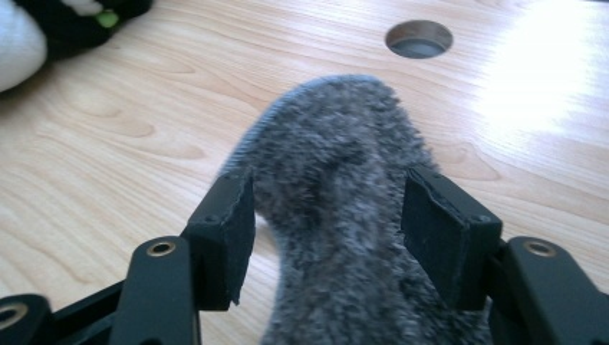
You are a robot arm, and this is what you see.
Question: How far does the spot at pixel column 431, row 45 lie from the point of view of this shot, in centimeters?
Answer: Approximately 24.4 cm

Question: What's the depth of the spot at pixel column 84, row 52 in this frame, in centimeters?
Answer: Approximately 29.7 cm

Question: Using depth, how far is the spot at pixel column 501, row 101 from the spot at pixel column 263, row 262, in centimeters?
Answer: Approximately 17.3 cm

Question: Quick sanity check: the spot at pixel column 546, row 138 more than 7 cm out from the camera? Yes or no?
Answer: Yes

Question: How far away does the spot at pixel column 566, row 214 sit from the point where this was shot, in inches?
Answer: Approximately 5.9 in

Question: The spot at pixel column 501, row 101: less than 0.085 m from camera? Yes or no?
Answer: No

